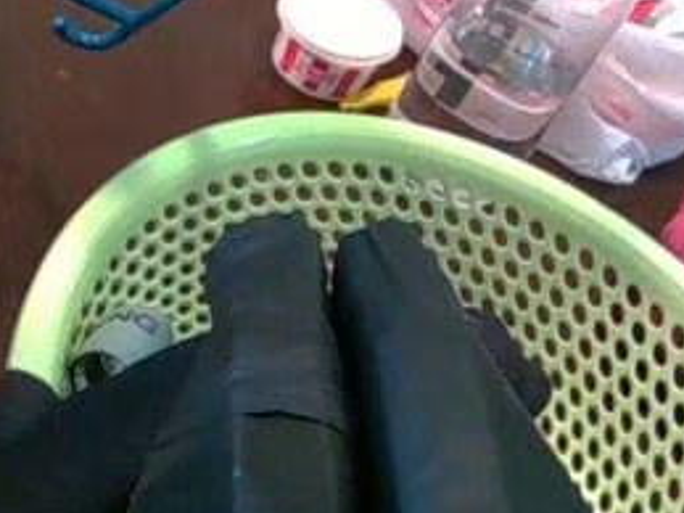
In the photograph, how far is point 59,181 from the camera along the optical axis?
43.8 centimetres

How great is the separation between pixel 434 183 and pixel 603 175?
0.646ft

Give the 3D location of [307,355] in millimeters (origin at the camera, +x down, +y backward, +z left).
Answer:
(7, -75, 3)

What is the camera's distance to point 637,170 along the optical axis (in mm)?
588

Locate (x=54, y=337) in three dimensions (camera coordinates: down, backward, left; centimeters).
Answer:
(2.2, -29.2, 8.0)

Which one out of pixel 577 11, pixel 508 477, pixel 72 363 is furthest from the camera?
pixel 577 11

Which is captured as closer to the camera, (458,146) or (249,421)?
(249,421)

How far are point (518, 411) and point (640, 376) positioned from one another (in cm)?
34.4

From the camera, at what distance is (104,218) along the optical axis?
1.059 feet

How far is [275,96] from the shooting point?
1.764 feet

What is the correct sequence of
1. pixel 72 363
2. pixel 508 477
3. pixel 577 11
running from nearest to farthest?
pixel 508 477, pixel 72 363, pixel 577 11

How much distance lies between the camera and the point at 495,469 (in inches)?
2.68

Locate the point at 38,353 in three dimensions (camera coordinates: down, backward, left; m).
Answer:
(0.026, -0.286, 0.083)

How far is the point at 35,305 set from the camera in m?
0.296

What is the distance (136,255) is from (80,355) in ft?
0.133

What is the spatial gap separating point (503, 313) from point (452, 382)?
35.4 cm

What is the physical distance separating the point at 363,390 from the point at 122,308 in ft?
0.908

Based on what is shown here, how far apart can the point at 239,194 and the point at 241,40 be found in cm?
20.6

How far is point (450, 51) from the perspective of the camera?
0.498 meters

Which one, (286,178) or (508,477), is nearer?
(508,477)

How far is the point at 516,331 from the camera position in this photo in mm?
421

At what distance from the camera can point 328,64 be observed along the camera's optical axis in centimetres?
53.4

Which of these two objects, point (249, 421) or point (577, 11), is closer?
point (249, 421)
